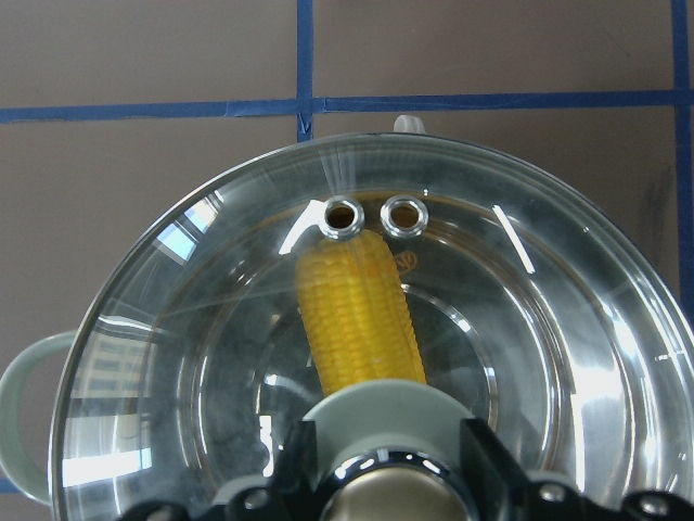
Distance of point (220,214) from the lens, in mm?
About 199 mm.
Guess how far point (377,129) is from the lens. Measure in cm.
Roughly 32.0 cm from the viewpoint.
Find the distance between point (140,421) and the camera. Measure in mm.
The camera is 203 mm from point (140,421).
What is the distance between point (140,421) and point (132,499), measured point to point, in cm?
About 3.0 cm.
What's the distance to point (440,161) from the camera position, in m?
About 0.199 m.
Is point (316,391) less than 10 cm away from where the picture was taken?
No
